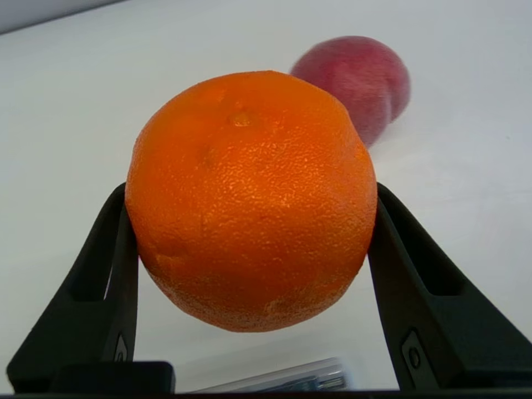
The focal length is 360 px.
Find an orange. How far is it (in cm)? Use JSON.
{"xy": [250, 200], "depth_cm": 7.8}
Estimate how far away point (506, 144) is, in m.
0.248
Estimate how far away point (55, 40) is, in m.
0.295
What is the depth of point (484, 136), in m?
0.251
